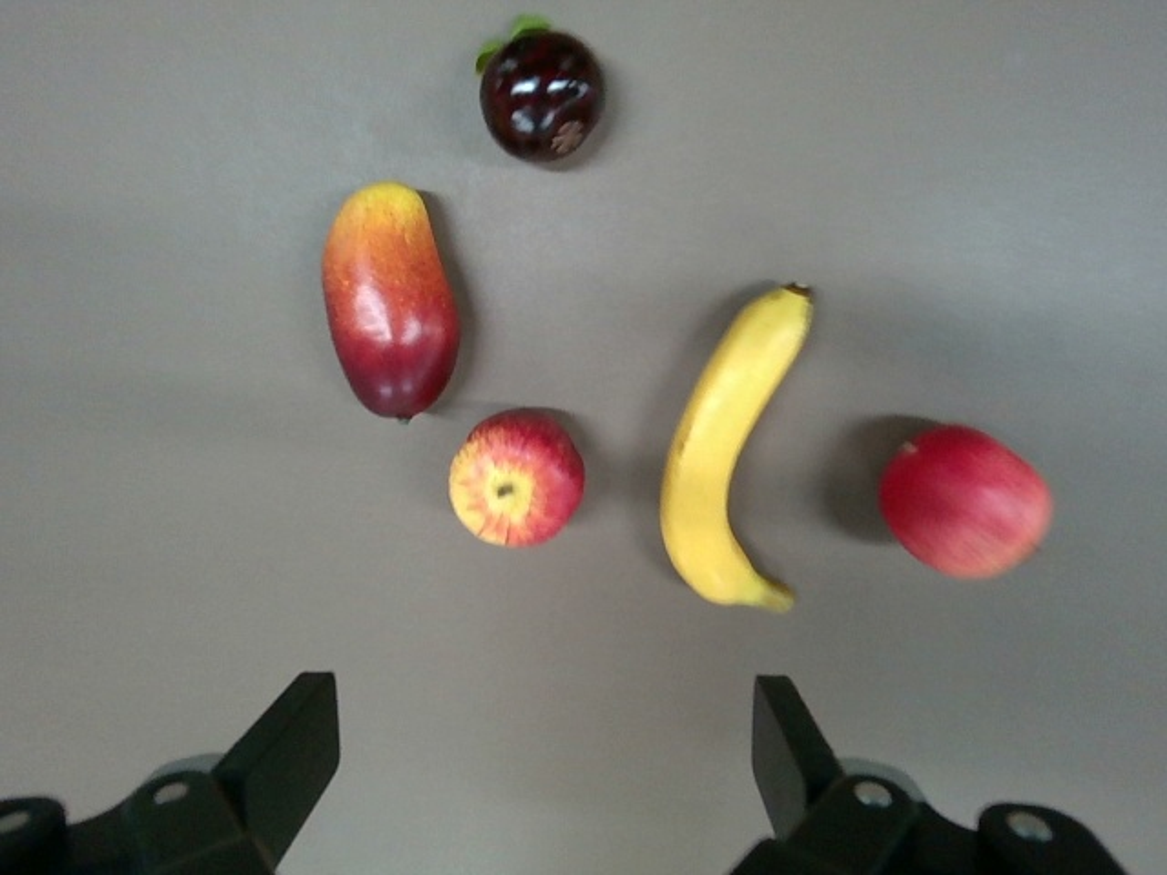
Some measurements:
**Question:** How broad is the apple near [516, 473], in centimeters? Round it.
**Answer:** 7

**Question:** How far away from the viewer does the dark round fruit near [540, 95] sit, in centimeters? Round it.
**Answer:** 33

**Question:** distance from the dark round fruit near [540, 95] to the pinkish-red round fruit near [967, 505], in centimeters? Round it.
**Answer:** 28

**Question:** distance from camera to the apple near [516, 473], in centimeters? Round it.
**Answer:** 36

